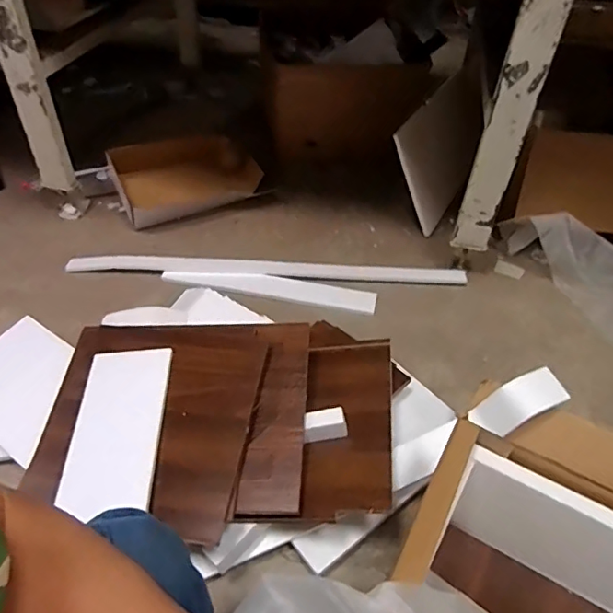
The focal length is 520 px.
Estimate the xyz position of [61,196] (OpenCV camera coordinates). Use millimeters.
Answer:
(-734, -329, 1548)

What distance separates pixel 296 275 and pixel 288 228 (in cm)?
22.1

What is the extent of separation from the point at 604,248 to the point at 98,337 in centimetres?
125.2

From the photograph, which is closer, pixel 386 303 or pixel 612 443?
pixel 612 443

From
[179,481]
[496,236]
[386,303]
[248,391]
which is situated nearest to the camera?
[179,481]

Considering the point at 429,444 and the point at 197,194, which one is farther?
the point at 197,194

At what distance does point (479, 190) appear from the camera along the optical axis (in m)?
1.197

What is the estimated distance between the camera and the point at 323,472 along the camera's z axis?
803mm

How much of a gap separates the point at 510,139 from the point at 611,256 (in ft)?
1.610

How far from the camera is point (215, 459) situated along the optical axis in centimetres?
76.7

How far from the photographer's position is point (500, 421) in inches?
34.20

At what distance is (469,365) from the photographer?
1.140 meters

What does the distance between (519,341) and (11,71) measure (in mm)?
1397

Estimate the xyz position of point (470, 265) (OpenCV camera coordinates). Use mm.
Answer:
(438, -109, 1380)

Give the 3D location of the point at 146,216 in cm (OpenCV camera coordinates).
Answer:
(-46.1, -25.9, 149.4)

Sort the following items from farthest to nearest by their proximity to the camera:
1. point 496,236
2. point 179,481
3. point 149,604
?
point 496,236 → point 179,481 → point 149,604

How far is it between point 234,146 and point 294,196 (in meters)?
0.246

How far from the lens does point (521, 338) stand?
1209 millimetres

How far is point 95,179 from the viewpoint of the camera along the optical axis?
1636mm

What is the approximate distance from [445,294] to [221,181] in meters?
0.785

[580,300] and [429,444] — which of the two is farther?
[580,300]

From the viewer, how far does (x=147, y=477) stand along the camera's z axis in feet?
2.467

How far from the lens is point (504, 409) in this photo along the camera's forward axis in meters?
0.869
